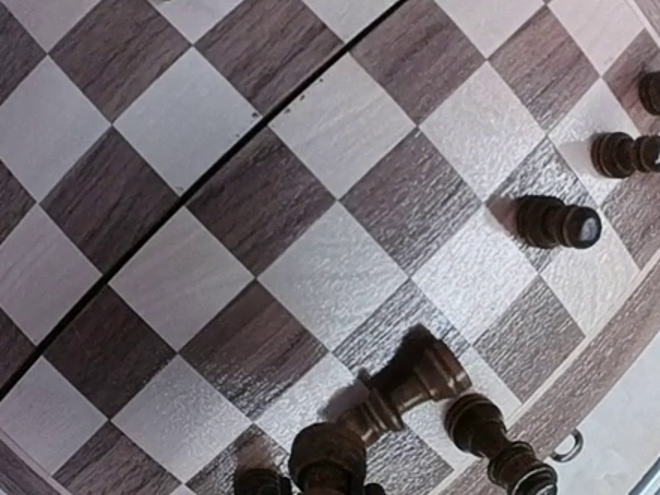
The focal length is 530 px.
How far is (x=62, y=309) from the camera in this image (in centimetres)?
13.6

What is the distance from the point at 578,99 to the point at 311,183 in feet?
0.293

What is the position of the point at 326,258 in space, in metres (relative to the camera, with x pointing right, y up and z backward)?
(-0.001, -0.003, -0.145)

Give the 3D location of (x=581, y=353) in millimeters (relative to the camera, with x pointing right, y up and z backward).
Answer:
(84, -35, -161)

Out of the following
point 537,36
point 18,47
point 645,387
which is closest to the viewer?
point 18,47

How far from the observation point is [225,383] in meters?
0.145

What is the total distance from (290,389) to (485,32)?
0.119 metres

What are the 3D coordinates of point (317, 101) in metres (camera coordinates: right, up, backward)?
(-0.003, 0.039, -0.140)

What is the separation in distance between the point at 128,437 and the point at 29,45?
0.118 m

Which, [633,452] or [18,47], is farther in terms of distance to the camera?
[633,452]

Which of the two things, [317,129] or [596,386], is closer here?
[317,129]

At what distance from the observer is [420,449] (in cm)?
15.6

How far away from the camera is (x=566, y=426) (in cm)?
16.4

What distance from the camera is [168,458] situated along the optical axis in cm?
14.4

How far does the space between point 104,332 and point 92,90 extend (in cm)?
6.7

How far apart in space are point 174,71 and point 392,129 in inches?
2.43

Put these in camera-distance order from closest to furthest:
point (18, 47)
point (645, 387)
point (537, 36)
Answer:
point (18, 47) → point (537, 36) → point (645, 387)

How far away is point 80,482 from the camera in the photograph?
0.141 meters

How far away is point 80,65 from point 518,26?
0.423 ft

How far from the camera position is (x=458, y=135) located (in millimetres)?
147

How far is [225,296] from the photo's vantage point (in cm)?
14.2

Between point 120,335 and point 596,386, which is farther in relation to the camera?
point 596,386

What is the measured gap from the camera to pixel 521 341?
157 millimetres
